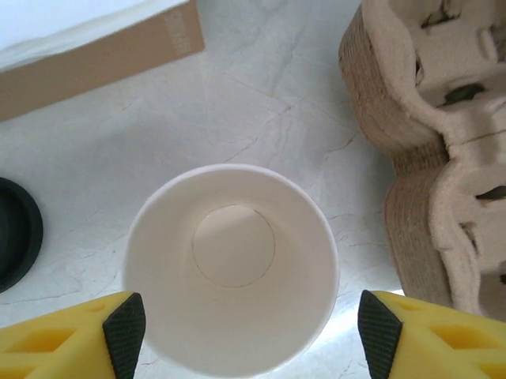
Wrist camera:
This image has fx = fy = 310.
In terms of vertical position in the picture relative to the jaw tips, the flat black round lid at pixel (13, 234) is further up.
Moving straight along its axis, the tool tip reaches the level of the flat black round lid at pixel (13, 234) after 11.4 centimeters.
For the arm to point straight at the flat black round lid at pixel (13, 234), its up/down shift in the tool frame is 5.1 centimeters down.
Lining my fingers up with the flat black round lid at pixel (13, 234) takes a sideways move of 16.7 centimeters left.
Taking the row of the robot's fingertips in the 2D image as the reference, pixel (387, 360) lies below it.
